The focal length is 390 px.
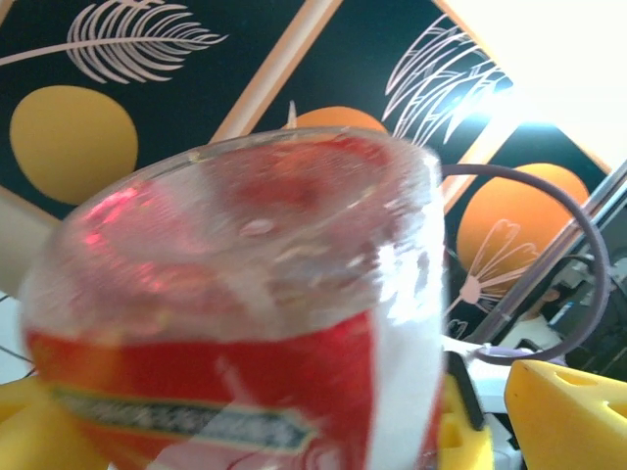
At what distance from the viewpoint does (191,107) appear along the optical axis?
0.58 m

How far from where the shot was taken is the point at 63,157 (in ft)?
1.90

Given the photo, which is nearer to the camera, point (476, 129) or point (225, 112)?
point (225, 112)

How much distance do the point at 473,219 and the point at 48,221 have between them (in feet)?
2.32

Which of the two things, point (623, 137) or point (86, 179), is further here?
point (623, 137)

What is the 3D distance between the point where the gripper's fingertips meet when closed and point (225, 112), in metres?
0.56

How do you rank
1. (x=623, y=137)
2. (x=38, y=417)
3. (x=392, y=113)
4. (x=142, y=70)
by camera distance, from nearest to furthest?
1. (x=38, y=417)
2. (x=142, y=70)
3. (x=392, y=113)
4. (x=623, y=137)

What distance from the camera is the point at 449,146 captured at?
0.65 m

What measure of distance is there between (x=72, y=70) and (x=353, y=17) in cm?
41.5

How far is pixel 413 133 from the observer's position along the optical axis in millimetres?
632

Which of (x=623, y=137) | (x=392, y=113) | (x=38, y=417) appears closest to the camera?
(x=38, y=417)

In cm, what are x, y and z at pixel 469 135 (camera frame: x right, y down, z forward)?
(26.5, -17.0, 64.6)

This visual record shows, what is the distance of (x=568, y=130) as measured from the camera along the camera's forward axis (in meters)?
0.66

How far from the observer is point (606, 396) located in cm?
7.2

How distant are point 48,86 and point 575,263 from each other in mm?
943

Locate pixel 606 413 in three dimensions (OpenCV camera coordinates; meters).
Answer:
(0.051, 0.030, 0.066)

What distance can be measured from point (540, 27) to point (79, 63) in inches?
27.45

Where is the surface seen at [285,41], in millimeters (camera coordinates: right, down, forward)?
(-39, -290, 570)

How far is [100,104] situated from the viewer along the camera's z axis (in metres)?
0.57

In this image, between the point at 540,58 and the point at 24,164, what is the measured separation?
2.685 ft

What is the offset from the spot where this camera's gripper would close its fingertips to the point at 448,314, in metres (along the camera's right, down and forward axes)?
(0.261, 0.115, 0.648)

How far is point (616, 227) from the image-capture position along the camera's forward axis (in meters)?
0.76

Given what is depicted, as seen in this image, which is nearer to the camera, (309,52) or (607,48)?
(309,52)

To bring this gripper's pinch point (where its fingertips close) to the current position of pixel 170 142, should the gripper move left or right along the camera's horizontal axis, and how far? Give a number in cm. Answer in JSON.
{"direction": "left", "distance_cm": 21.7}

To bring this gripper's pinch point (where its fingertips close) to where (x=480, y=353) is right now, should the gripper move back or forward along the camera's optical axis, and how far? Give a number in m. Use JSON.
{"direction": "forward", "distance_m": 0.275}

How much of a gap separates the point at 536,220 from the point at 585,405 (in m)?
0.74

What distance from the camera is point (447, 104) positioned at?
0.63m
